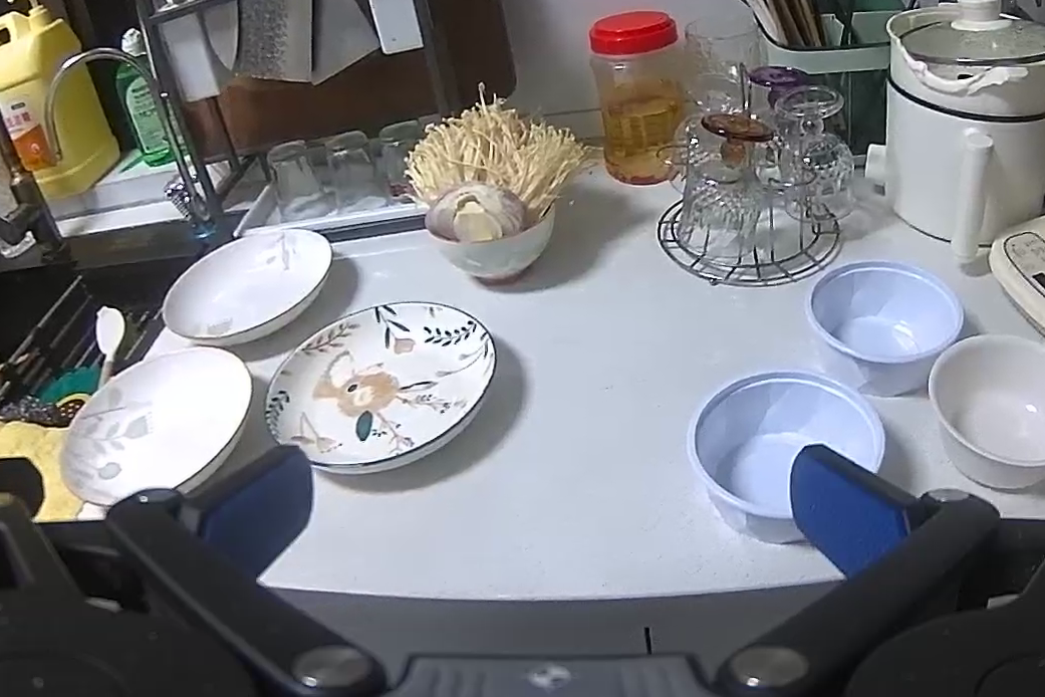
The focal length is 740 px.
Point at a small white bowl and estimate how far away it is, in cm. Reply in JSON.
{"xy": [1014, 411], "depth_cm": 43.8}
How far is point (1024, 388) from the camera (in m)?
0.434
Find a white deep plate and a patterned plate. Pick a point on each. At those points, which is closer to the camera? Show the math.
White deep plate: at (248, 288), depth ≈ 72.5 cm
Patterned plate: at (381, 386), depth ≈ 56.7 cm
Comparison: 56.7 < 72.5
Closer to the camera: patterned plate
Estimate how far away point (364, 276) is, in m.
0.720
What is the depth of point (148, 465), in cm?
52.5
